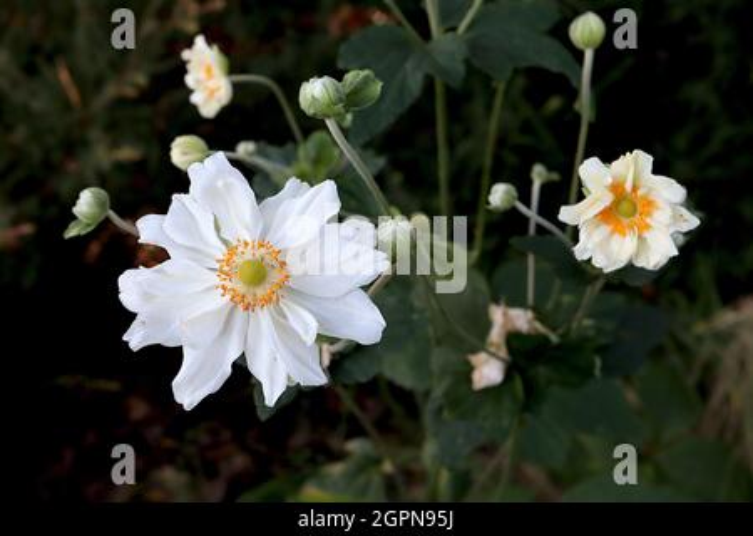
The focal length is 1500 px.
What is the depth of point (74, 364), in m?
0.678
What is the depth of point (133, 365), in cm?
68.4
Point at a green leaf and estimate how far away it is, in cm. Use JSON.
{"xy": [399, 71], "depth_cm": 48.2}
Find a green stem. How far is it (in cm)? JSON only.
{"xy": [487, 171], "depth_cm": 53.2}
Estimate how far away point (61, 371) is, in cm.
67.8
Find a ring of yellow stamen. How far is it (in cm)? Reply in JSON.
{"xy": [251, 273], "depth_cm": 40.9}
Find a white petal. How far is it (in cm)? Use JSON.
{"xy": [210, 362], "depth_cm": 40.4}
